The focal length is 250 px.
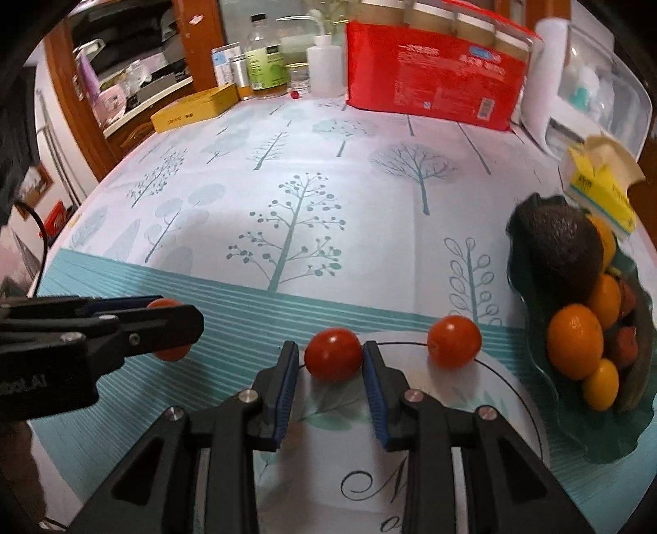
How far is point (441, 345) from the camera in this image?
0.350 feet

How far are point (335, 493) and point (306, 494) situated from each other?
1.3 cm

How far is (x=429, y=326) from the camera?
13.0 cm

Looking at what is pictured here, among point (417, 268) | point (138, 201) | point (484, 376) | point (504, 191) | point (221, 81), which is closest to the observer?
point (484, 376)

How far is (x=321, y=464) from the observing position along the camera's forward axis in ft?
0.313

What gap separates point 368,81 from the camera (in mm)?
257

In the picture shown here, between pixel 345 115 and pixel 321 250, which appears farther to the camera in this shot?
pixel 345 115

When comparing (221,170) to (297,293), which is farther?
(221,170)

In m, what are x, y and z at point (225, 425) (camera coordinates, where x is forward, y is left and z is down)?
(0.060, 0.030, 0.042)

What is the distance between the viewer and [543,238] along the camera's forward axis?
0.370 ft

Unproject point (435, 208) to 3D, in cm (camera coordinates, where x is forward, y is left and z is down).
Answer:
(18.1, -8.4, -5.9)

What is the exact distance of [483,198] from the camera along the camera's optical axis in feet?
0.617

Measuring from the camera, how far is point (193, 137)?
30.7cm

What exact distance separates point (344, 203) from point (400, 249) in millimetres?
59

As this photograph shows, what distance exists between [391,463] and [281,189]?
21.1 centimetres

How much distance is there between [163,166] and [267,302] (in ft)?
0.939

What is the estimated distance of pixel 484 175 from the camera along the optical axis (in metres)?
0.209

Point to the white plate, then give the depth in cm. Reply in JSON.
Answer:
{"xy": [522, 415], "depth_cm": 9.5}
